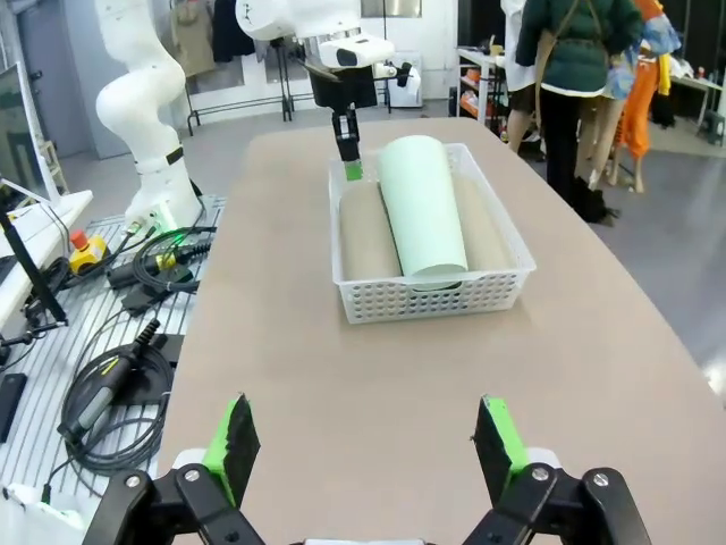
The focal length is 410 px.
Q: depth of the spot at [615, 248]
Report lengths in meters. Format: JSON
A: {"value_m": 1.92}
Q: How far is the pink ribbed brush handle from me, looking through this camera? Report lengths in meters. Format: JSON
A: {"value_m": null}
